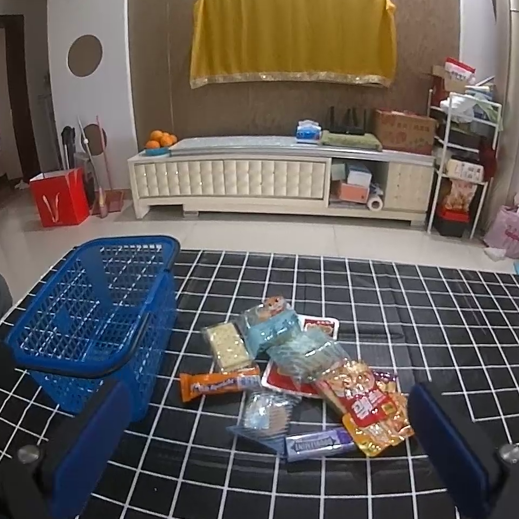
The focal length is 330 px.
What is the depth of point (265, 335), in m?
0.452
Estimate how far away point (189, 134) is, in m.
1.926
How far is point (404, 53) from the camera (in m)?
1.450
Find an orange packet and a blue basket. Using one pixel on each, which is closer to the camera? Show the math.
Orange packet: at (224, 382), depth ≈ 39.7 cm
Blue basket: at (101, 319), depth ≈ 51.7 cm
Depths: 39.7 < 51.7
Answer: orange packet
